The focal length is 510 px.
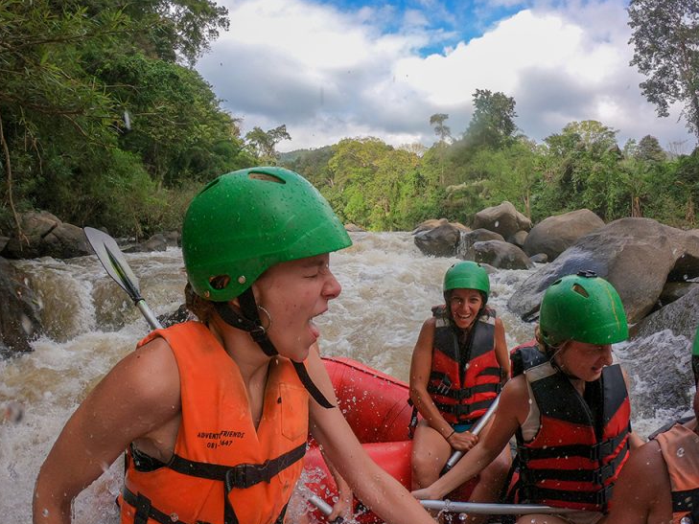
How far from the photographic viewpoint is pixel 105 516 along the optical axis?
2.18 meters

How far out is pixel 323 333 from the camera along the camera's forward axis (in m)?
8.28

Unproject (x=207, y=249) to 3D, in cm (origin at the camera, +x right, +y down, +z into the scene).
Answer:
(-38, -3, 139)

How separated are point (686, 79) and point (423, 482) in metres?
25.6

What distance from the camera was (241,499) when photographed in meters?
1.44

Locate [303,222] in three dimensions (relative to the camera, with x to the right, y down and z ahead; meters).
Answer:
(-0.12, -0.10, 1.36)

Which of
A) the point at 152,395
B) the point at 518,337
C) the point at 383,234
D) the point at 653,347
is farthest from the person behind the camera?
the point at 383,234

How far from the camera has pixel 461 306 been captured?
3.70m

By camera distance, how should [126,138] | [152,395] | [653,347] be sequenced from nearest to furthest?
[152,395] < [653,347] < [126,138]

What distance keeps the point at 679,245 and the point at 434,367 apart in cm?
725

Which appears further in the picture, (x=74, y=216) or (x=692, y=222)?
(x=692, y=222)

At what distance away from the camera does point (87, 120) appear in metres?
6.80

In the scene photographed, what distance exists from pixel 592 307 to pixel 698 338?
54cm

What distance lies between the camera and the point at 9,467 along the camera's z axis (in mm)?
4397

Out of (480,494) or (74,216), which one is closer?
(480,494)

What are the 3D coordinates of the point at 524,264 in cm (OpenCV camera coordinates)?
(521, 8, 1505)

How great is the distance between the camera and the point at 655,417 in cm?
499

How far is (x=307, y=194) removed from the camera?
1.43 m

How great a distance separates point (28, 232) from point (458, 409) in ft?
36.2

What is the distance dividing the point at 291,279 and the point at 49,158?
37.0ft

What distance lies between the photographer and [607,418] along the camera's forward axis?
90.6 inches

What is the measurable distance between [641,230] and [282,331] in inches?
369

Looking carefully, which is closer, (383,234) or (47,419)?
(47,419)
